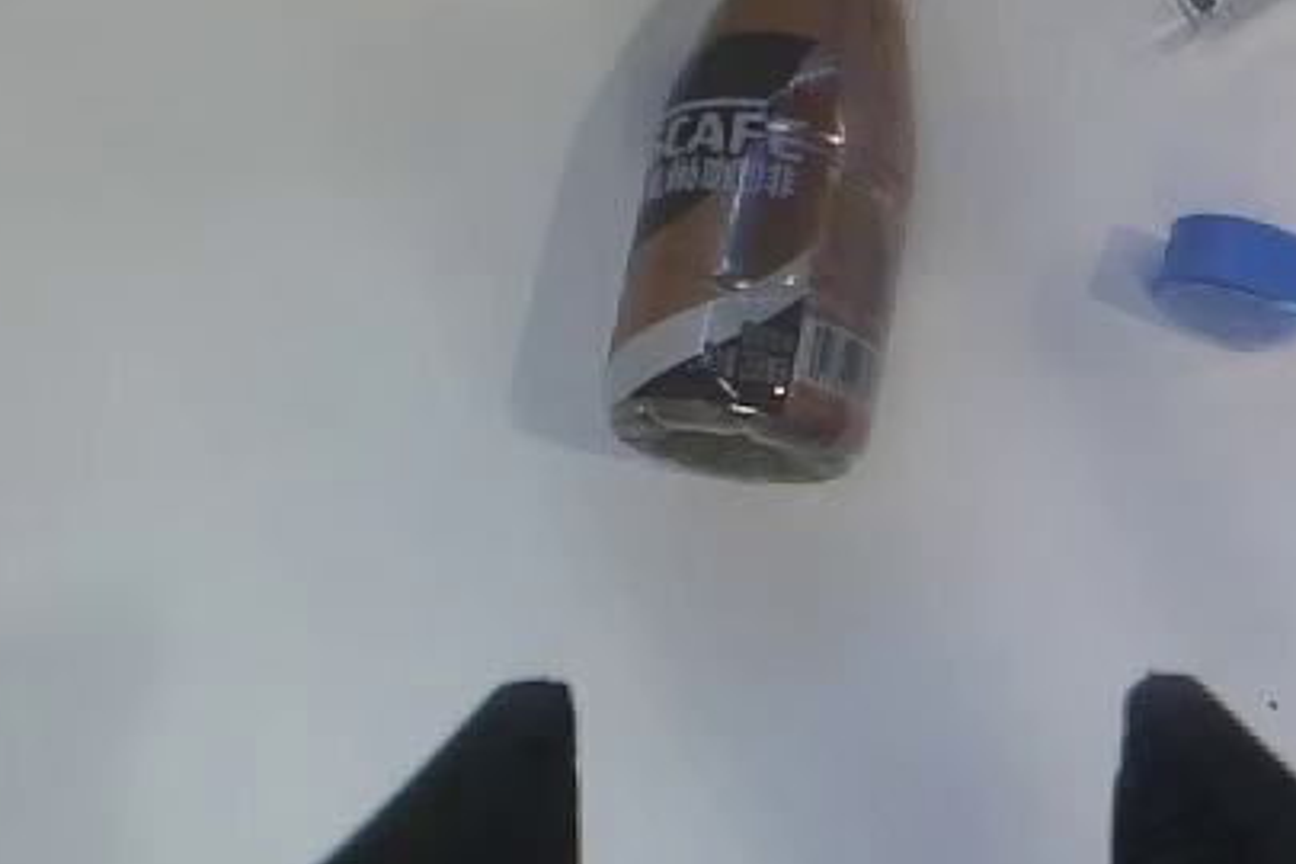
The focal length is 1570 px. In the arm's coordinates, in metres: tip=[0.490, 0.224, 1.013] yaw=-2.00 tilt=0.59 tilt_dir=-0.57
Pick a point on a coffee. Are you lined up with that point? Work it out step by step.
Coffee: pixel (769, 171)
Spot straight below the gripper: (737, 740)
Error right in the picture ≈ 0.002 m
Error up in the picture ≈ 0.115 m
Picture right, in the arm's axes = (cos(yaw), sin(yaw)) = (cos(-2.00), sin(-2.00)) = (-0.416, -0.909)
Picture up, in the arm's axes = (-sin(yaw), cos(yaw)) = (0.909, -0.416)
Move = error right × picture right + error up × picture up = 0.002 × (-0.416, -0.909) + 0.115 × (0.909, -0.416) = (0.104, -0.050) m
Target = tip + move = (0.490, 0.224) + (0.104, -0.050) = (0.594, 0.174) m
Length of the move = √(0.104² + (-0.050)²) = 0.115 m
Lined up (within 0.02 m)? 0.115 ≥ 0.02, so no
